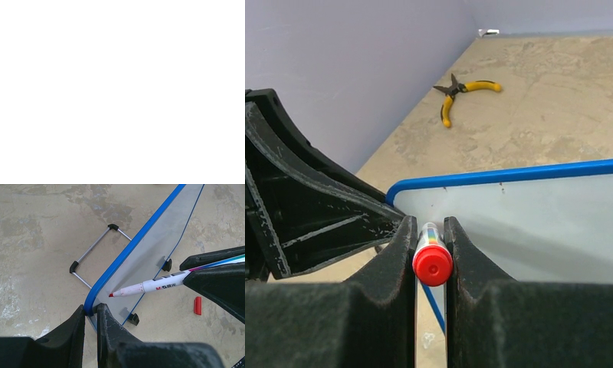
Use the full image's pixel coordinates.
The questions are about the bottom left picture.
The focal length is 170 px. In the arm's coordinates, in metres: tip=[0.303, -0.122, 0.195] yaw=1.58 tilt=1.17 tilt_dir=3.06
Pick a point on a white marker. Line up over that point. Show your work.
White marker: at (153, 286)
Going straight down, the gripper lands at: (94, 306)
Error right in the image ≈ 0.042 m
Error up in the image ≈ 0.013 m
Image right, in the arm's axes = (cos(yaw), sin(yaw)) = (cos(1.58), sin(1.58)) = (-0.009, 1.000)
Image up, in the arm's axes = (-sin(yaw), cos(yaw)) = (-1.000, -0.009)
Move = error right × image right + error up × image up = 0.042 × (-0.009, 1.000) + 0.013 × (-1.000, -0.009) = (-0.013, 0.042) m
Target = tip + move = (0.303, -0.122) + (-0.013, 0.042) = (0.290, -0.080) m
Length of the move = √((-0.013)² + 0.042²) = 0.044 m
Lined up before moving (within 0.02 m)? 0.044 ≥ 0.02, so no
